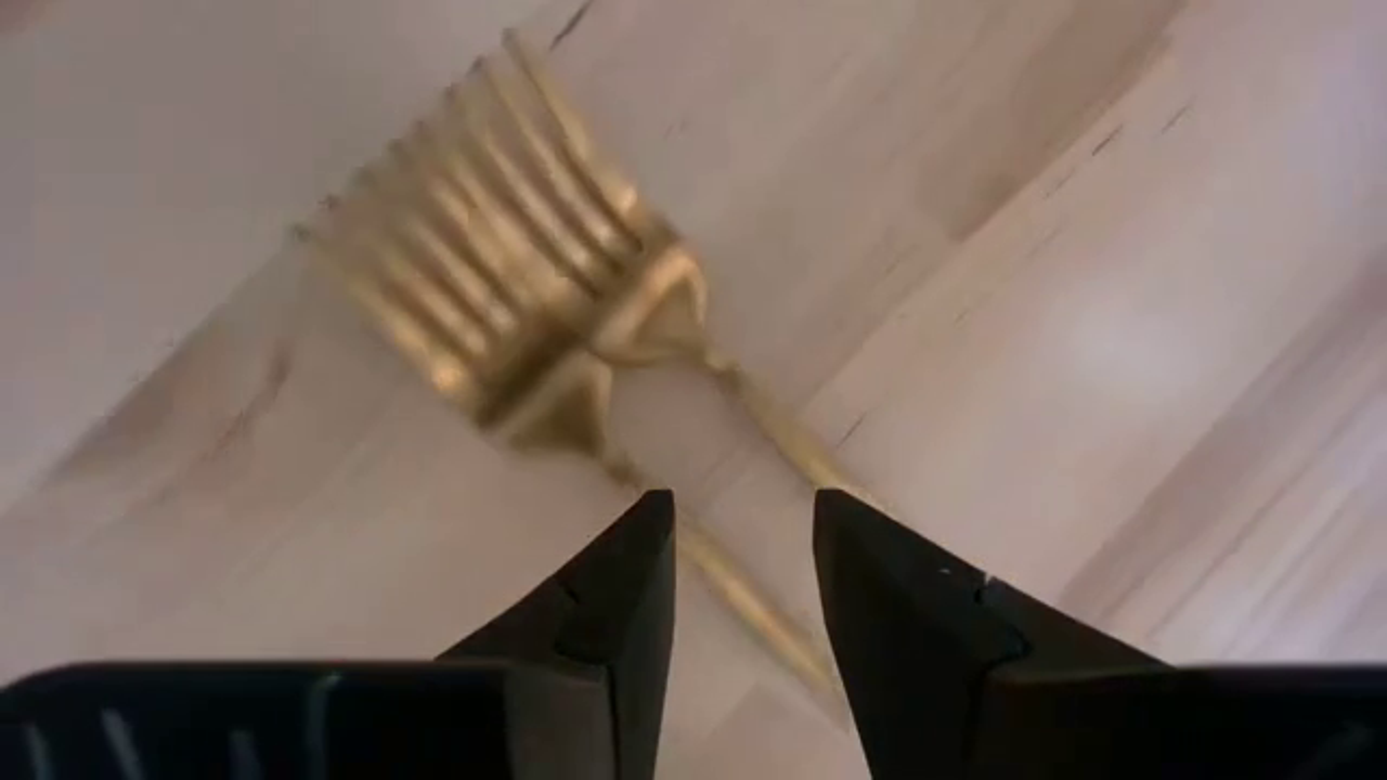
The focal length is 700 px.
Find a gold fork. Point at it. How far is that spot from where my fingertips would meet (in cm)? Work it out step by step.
Where the fingertips would meet: at (755, 513), depth ~ 10.9 cm
Gold fork: at (484, 248), depth ~ 12.3 cm
Ahead = object depth - fingertip depth = 12.3 - 10.9 = 1.4 cm
Right of the fingertips ~ -4.6 cm
Down from the fingertips ~ -4.4 cm
Distance = sqrt(ahead**2 + right**2 + down**2) = sqrt(1.4**2 + (-4.6)**2 + (-4.4)**2) = 6.5 cm
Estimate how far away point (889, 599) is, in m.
0.078
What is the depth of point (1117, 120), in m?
0.169
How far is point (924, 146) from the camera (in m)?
0.151
